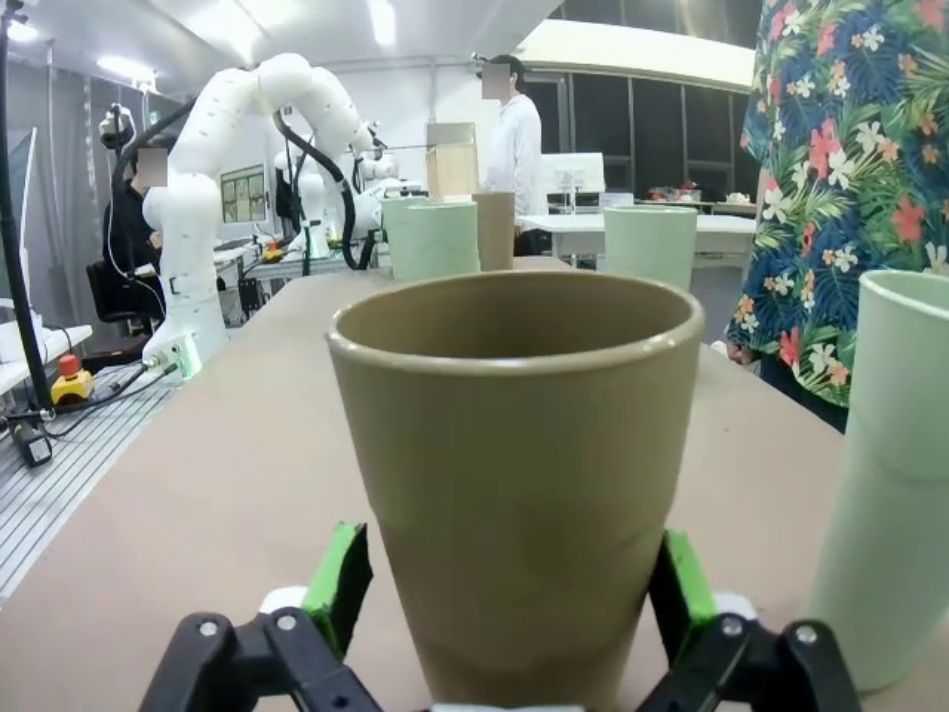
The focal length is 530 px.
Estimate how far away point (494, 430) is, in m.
0.08
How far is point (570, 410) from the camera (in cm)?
7.8
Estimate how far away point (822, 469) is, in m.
0.32
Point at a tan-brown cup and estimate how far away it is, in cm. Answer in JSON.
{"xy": [519, 401], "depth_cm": 7.7}
